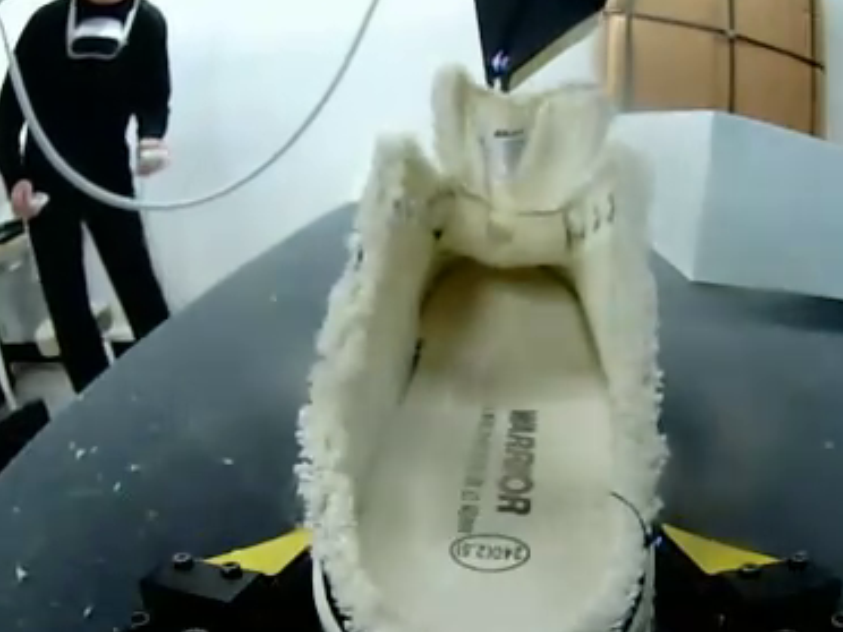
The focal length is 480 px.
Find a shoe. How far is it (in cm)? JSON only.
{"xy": [481, 465], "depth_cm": 12.6}
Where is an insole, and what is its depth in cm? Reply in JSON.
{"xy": [486, 510], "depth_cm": 11.1}
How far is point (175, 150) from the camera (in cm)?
136.9
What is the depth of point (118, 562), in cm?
10.4
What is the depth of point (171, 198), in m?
1.445
